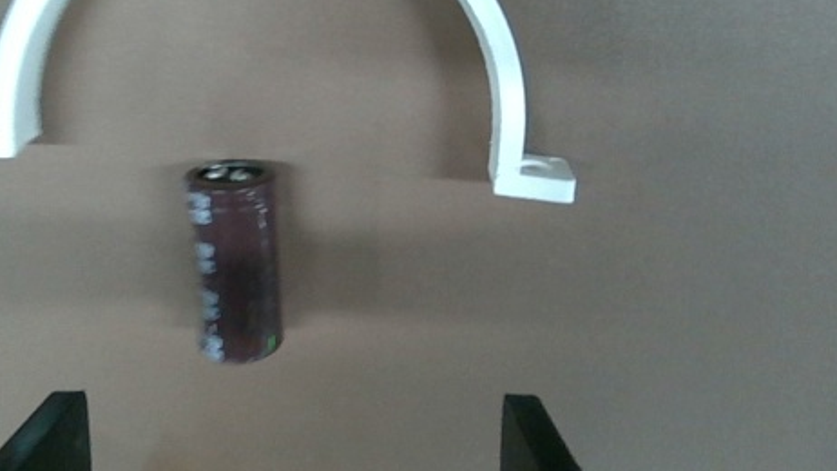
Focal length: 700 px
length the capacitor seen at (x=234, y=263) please About 6.5 cm, I think.
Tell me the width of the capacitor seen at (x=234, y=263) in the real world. About 2.5 cm.
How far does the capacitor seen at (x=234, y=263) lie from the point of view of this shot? Maybe 21.8 cm.
